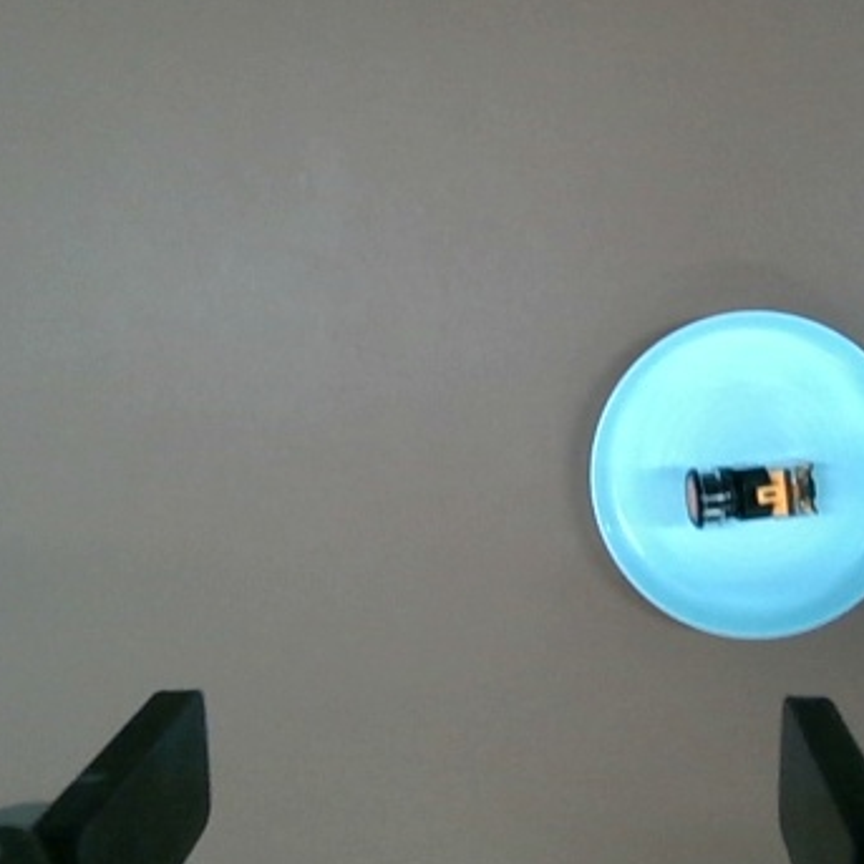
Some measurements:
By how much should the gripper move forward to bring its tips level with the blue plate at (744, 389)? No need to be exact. about 16 in
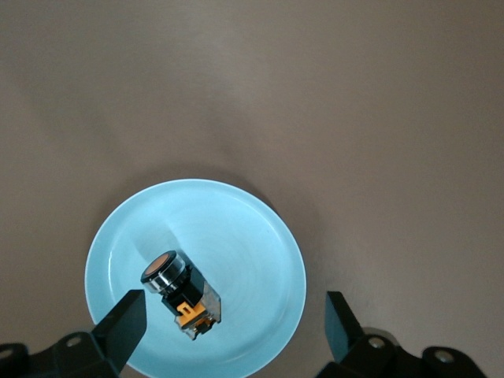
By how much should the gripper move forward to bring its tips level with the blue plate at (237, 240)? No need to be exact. about 4 in
